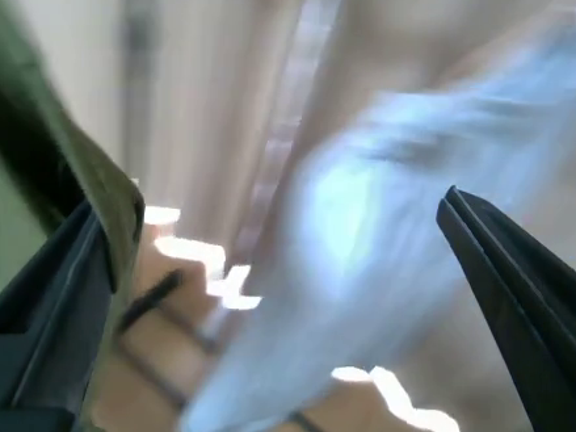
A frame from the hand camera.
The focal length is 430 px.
depth check: the spot at (551, 233) beyond the spot at (151, 339)? Return JSON.
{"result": false}

Figure out whether the spot at (361, 32) or the spot at (259, 162) is nearer the camera. Return JSON.
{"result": "spot at (361, 32)"}

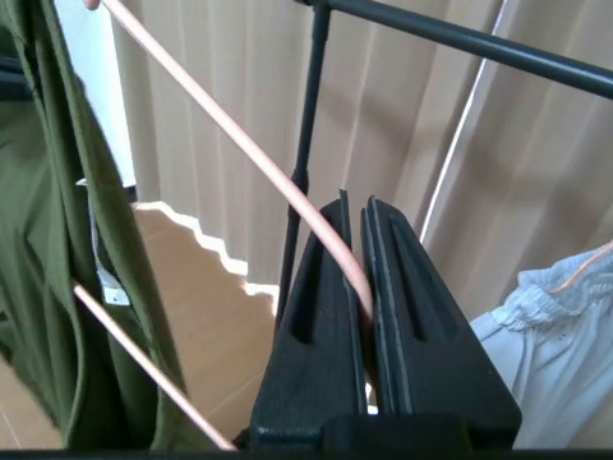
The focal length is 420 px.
depth check: the spot at (250, 377) beyond the spot at (363, 40)? Return JSON.
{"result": true}

Figure out whether the spot at (538, 254) or the spot at (137, 133) is nearer the camera. Return JSON.
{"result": "spot at (538, 254)"}

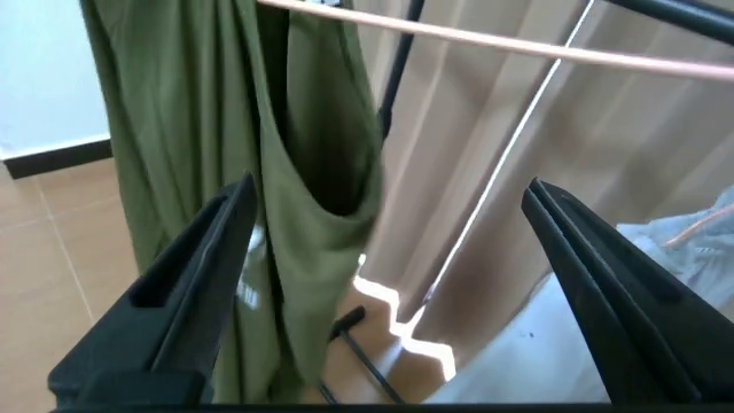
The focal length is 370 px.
depth check: the spot at (520, 182) beyond the spot at (24, 98)? Return JSON.
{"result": false}

Figure out whether the spot at (686, 114) or the spot at (26, 259) is nearer the camera. Return JSON.
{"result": "spot at (686, 114)"}

